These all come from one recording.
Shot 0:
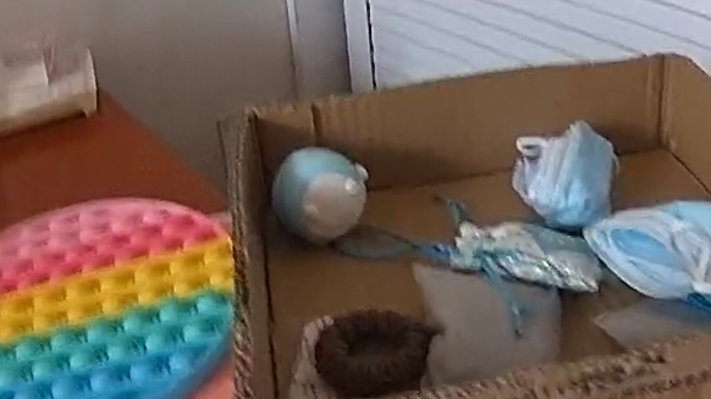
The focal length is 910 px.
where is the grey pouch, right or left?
right
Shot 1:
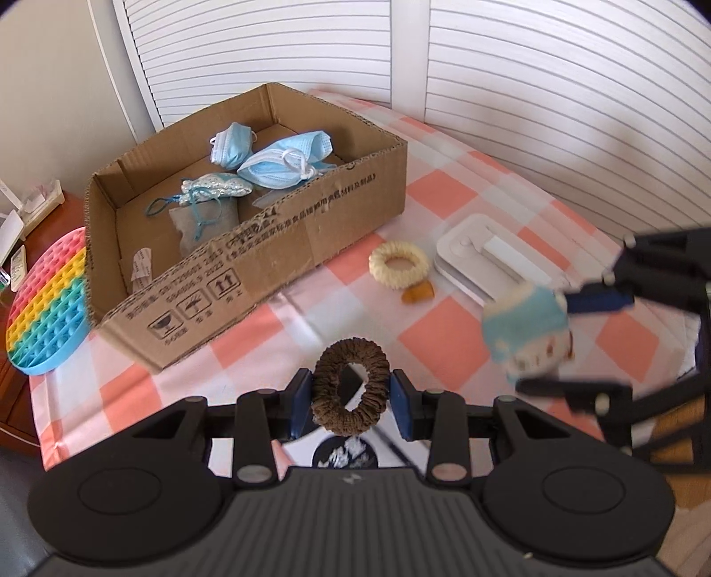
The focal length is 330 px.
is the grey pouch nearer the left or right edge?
left
